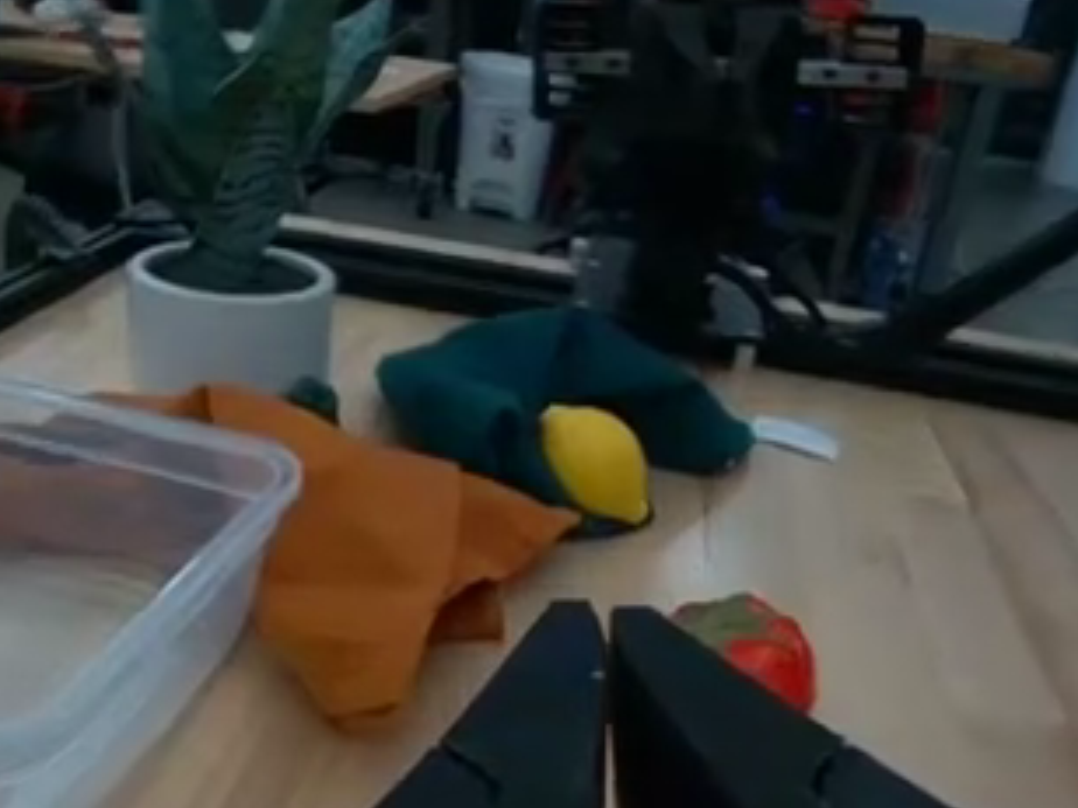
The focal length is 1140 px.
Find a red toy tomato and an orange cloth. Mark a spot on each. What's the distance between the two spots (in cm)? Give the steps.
Red toy tomato: pixel (768, 634), depth ≈ 35.1 cm
Orange cloth: pixel (404, 533), depth ≈ 37.4 cm
Offset in the image plane ≈ 11.8 cm
Depth offset = 37.4 - 35.1 = 2.3 cm
Straight-line distance = sqrt(offset in the image plane^2 + depth offset^2) = sqrt(11.8^2 + 2.3^2) = 12.0 cm
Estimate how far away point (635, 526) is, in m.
0.511
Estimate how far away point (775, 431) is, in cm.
63.9
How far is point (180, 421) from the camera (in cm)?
39.0
